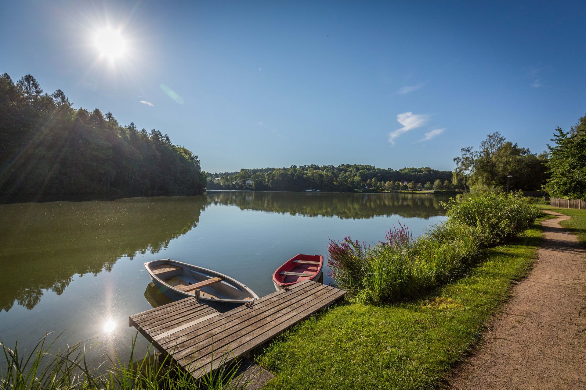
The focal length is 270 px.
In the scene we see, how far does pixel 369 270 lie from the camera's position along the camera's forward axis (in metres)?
6.76

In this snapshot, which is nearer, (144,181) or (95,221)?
(95,221)

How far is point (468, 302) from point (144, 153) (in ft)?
218

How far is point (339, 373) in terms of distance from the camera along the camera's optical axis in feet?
11.0

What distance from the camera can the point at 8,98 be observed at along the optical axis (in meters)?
34.1

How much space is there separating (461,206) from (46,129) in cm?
4953

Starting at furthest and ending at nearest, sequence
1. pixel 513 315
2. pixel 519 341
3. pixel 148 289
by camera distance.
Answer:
1. pixel 148 289
2. pixel 513 315
3. pixel 519 341

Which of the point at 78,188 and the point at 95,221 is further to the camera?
the point at 78,188

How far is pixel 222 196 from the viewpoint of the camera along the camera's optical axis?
66.7 metres

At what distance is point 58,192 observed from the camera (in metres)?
38.7

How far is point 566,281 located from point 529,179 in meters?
50.8

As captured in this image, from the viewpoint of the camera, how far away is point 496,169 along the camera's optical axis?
140 feet

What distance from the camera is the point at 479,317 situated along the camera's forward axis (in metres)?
4.43

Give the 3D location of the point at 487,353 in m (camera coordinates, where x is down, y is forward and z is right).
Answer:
(2.05, 3.54, 2.52)

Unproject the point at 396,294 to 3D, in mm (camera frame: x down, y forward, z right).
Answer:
(2060, 5652, 2136)

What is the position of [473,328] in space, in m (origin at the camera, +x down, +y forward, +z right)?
(2.01, 4.12, 2.72)

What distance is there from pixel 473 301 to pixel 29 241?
18.3 metres

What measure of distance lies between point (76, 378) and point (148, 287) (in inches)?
172

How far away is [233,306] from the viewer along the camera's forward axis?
6.28 meters

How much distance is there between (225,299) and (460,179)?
2253 inches

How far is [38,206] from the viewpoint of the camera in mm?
28922

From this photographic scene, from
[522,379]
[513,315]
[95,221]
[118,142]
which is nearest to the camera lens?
[522,379]

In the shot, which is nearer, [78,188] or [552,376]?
[552,376]
